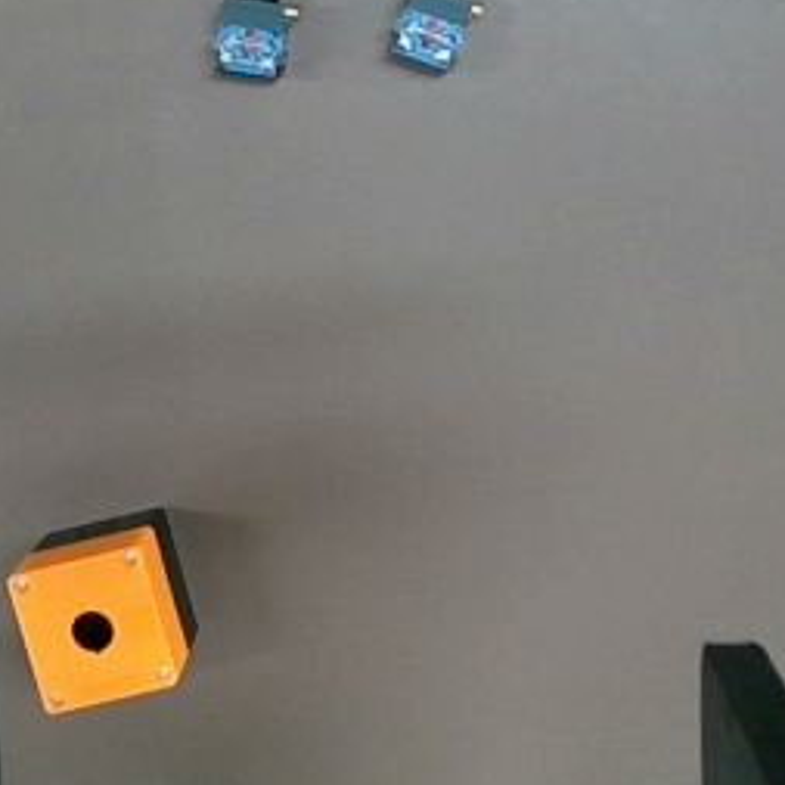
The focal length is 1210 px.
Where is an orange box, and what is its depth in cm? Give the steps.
Position in the image: (100, 600)
Edges: (82, 528), (125, 697)
Size in pixels = sqrt((125 - 82)^2 + (697 - 528)^2) = 174 px
Actual size ≈ 9.0 cm
Depth = focal length * actual size / size in pixels = 1210 * 9.0 / 174 = 62.6 cm
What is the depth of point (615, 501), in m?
0.677
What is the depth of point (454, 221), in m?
0.661
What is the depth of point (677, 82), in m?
0.653
